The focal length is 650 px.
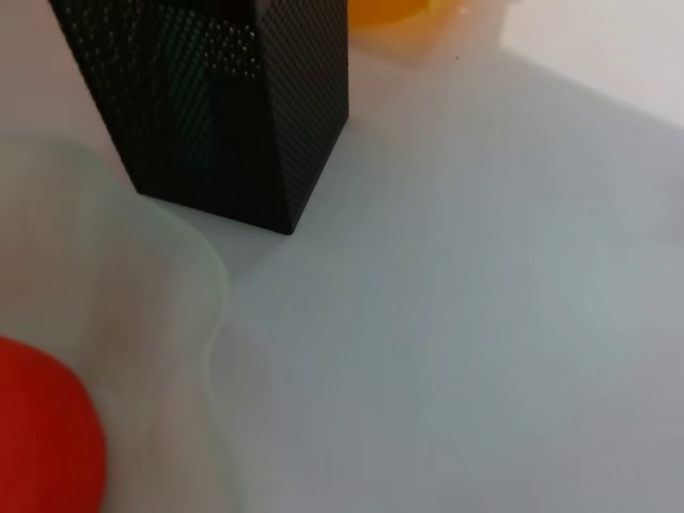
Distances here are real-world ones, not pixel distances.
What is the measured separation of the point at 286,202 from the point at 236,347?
0.06 m

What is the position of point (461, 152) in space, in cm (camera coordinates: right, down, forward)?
(5.4, -4.6, 27.9)

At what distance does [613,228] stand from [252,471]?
16.4cm

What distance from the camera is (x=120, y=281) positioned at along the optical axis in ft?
0.72

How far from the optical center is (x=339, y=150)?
28.3cm

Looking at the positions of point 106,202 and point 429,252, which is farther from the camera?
point 429,252

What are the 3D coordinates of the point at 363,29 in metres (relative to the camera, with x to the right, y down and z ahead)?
(0.014, -0.114, 0.324)

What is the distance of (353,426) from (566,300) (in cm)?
9.1

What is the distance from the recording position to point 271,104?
20.3 centimetres

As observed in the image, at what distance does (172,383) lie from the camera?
0.703ft

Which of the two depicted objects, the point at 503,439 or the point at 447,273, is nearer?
the point at 503,439

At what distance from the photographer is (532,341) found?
231 mm

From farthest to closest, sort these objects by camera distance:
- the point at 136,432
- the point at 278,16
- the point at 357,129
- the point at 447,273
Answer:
the point at 357,129, the point at 447,273, the point at 136,432, the point at 278,16

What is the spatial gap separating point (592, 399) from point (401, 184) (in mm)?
111

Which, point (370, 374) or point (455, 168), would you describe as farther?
point (455, 168)

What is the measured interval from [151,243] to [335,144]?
0.350 feet

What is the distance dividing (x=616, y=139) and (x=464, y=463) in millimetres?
157

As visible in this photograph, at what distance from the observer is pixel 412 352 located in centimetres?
23.1

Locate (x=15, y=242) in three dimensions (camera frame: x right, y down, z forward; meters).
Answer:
(-0.113, -0.006, 0.232)

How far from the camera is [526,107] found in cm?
29.2

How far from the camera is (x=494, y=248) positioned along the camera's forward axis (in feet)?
0.83

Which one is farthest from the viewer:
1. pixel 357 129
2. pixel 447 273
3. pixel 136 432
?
pixel 357 129

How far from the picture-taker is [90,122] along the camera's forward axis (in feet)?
0.97
